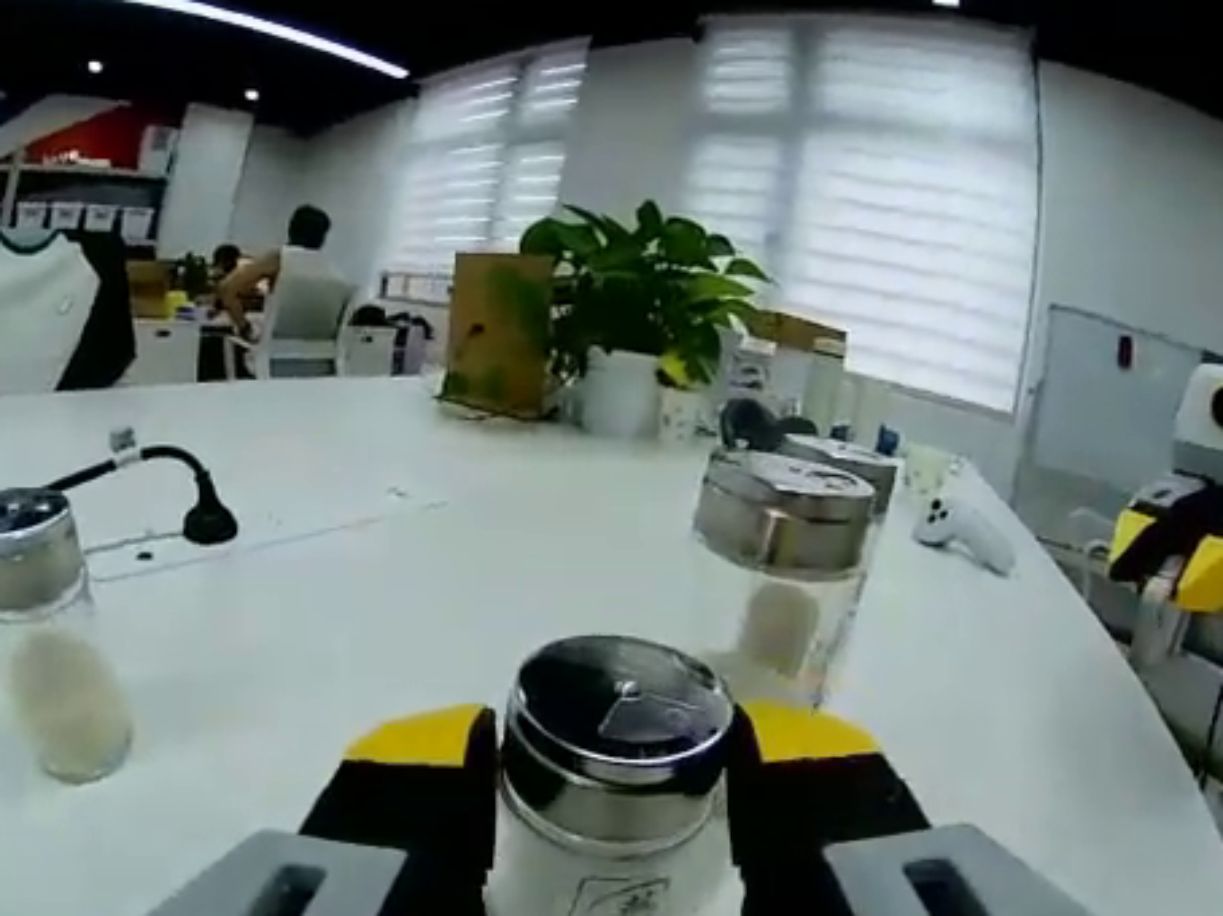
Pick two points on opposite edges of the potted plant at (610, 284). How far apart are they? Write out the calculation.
True size ≈ 35.1 cm
Edge pixels: (545, 219), (707, 381)
Size in the image = √((707 - 545)² + (381 - 219)²) = 229 px
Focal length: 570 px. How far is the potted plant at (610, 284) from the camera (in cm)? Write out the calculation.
Distance from the camera = focal length × true size / size in the image = 570 × 35.1 / 229 = 87.4 cm
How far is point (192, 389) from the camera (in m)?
0.675
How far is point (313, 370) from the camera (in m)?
2.317
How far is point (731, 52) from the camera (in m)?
2.253
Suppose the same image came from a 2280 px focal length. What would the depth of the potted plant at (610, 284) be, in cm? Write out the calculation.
Distance from the camera = focal length × true size / size in the image = 2280 × 35.1 / 229 = 349.5 cm
